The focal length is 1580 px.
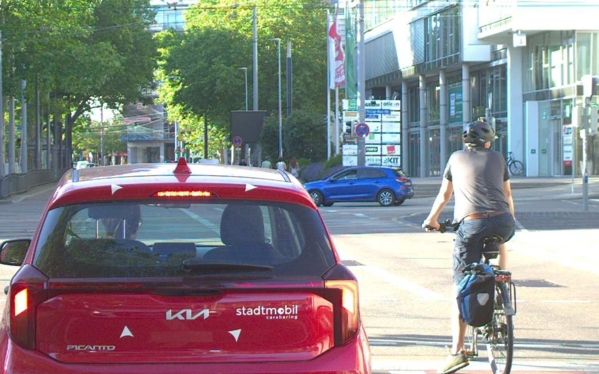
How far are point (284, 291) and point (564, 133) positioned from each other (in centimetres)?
6716

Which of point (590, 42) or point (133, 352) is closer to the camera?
point (133, 352)

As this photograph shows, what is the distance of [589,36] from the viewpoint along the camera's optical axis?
225ft

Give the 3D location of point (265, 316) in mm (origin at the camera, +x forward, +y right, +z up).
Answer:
(6365, -139, -520)

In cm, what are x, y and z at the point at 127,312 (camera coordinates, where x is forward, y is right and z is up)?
(635, -69, -50)

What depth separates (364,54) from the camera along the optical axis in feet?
248

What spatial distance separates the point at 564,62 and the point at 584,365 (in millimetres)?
61665

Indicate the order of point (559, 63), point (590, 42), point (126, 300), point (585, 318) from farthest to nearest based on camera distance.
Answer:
point (559, 63)
point (590, 42)
point (585, 318)
point (126, 300)

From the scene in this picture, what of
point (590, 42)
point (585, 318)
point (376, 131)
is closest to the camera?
point (585, 318)

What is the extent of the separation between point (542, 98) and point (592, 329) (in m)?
63.3

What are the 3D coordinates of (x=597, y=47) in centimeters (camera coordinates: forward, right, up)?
(6871, 1295, 602)

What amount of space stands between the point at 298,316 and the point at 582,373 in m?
5.59

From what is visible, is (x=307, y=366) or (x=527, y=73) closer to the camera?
(x=307, y=366)

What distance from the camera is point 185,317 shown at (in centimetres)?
636

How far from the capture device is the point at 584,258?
77.9ft

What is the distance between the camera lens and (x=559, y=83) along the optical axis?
73323 mm

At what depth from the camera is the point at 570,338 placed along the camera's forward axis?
13817 mm

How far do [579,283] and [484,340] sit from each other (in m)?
9.06

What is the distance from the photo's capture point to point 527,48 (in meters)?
77.0

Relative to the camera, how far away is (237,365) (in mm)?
6353

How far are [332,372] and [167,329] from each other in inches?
28.1

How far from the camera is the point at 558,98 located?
7316cm

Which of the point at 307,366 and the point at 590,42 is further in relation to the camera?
the point at 590,42
